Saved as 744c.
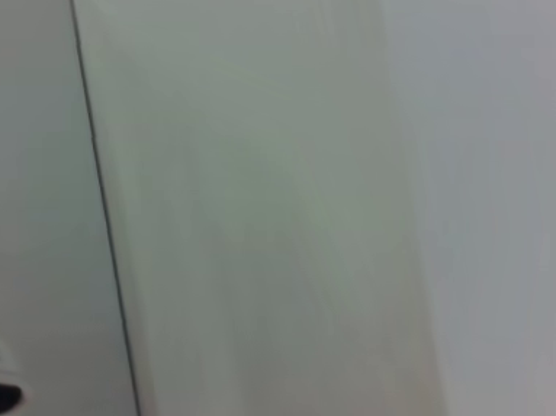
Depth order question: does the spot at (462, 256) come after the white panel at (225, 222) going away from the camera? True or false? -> False
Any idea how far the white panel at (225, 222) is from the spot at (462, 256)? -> 79 cm
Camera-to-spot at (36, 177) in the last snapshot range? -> 186 cm
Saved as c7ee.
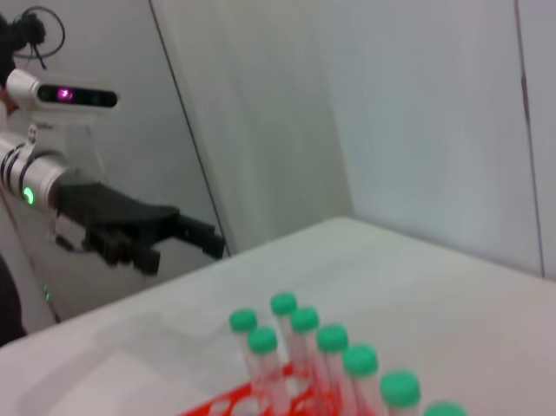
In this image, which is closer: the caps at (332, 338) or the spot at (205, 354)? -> The caps at (332, 338)
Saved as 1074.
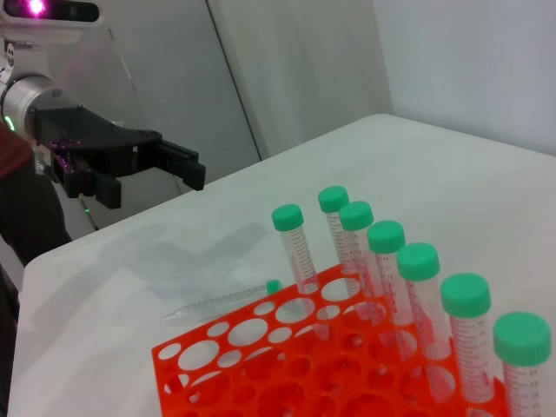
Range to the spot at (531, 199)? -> 53 cm
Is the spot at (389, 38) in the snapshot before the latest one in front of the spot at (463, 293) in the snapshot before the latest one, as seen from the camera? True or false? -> False
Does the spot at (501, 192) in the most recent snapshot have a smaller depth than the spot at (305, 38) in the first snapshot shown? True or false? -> True
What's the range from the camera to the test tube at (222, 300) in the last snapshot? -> 52 cm
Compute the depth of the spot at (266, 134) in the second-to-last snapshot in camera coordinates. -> 155 cm
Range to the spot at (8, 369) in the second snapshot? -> 67 cm
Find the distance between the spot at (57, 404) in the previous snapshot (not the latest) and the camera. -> 57 cm
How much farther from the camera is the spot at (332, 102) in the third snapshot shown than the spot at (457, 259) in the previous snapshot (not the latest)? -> 76 cm
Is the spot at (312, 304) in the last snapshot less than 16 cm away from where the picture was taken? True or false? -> False
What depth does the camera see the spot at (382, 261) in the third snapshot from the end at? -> 109 cm
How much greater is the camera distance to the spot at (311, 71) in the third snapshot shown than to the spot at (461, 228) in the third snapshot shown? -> 95 cm
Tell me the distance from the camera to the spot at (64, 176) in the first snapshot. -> 189 cm
